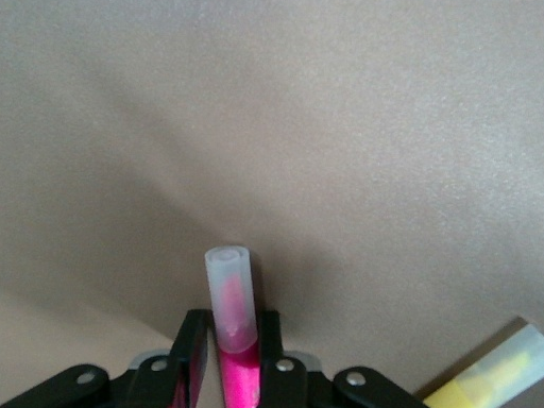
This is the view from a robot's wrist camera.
Distance of the point at 330,60 relative to the pink marker at 231,294?
A) 621 mm B) 161 mm C) 82 mm D) 316 mm
Answer:
C
Compute the norm of the vector from the point at 100,41 to the point at 471,162.
A) 31 mm B) 15 mm C) 124 mm D) 62 mm
Answer:
C
Determine whether the point at 249,345 is located at a distance greater than 190 mm from the camera.
A) Yes B) No
Answer:
B
quick q: the pink marker at 231,294 under 300 mm from the cam?
A) Yes B) No
Answer:
A
Which of the point at 471,162 and the point at 65,310 is at the greater distance from the camera?
A) the point at 471,162 B) the point at 65,310
Answer:
B
Which sits closer to the camera, the point at 137,233 or the point at 330,60, in this frame?
A) the point at 137,233 B) the point at 330,60
Answer:
B
Can you measure the point at 65,310 to the point at 249,345?
A) 198 mm B) 74 mm C) 121 mm D) 45 mm
Answer:
B
